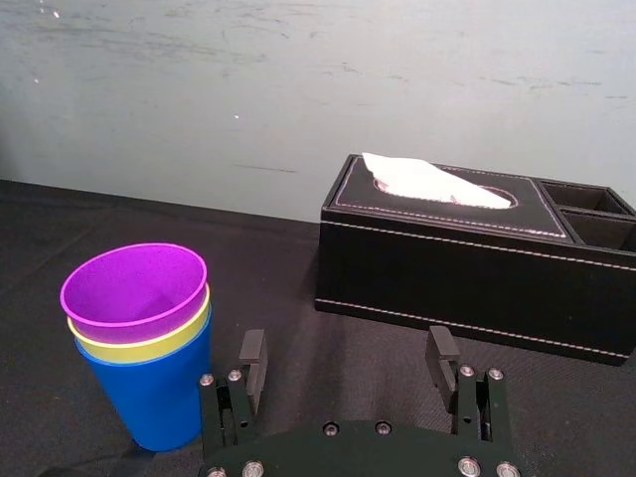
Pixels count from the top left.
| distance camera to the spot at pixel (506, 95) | 57.0 cm |
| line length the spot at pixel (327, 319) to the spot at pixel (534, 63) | 48.4 cm |
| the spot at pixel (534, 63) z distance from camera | 54.2 cm |
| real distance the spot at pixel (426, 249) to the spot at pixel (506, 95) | 41.9 cm |
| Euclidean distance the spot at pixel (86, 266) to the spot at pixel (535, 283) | 27.4 cm |
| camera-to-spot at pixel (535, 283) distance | 26.9 cm |
